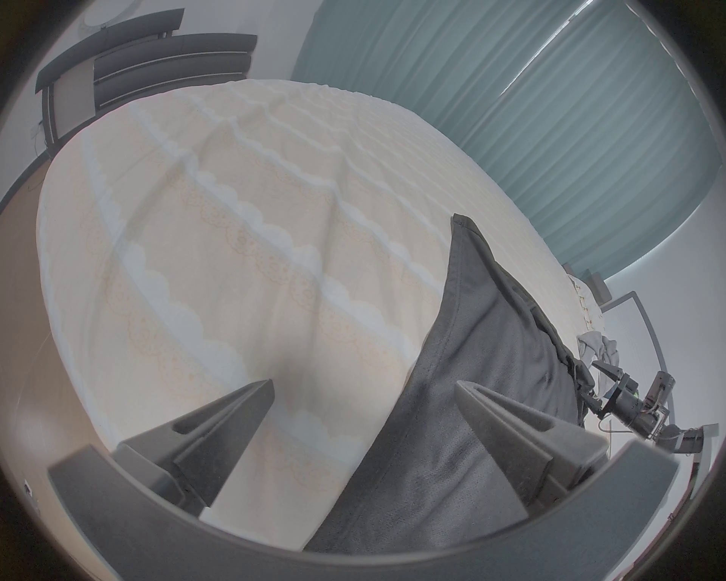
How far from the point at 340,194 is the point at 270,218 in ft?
0.246

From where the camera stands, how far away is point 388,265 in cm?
16.0

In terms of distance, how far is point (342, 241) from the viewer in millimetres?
148

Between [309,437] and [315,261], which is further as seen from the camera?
[315,261]

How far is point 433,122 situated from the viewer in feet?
3.571

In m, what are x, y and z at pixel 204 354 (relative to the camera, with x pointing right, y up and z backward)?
(-0.076, -0.031, -0.076)

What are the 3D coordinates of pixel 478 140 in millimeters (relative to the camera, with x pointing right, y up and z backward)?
(813, 1043, -1019)

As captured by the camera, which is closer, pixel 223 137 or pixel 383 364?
pixel 383 364

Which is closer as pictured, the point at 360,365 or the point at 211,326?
the point at 211,326

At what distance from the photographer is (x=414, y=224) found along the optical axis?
20.8 centimetres

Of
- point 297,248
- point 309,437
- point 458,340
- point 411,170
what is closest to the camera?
point 309,437

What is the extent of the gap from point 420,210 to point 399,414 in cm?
22.2

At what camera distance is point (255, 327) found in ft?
0.307

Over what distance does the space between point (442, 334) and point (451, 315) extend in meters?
0.025

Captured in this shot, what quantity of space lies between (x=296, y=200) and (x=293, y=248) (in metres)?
0.050

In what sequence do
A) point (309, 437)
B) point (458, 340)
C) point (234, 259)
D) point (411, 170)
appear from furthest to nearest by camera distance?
point (411, 170) → point (458, 340) → point (234, 259) → point (309, 437)

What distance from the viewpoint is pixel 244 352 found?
0.086 m

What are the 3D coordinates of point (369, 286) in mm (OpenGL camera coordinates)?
(6, 3, -142)

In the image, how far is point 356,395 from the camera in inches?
4.10

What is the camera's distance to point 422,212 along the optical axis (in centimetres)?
23.0

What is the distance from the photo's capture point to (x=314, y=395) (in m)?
0.094

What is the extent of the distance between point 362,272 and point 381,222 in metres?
0.067
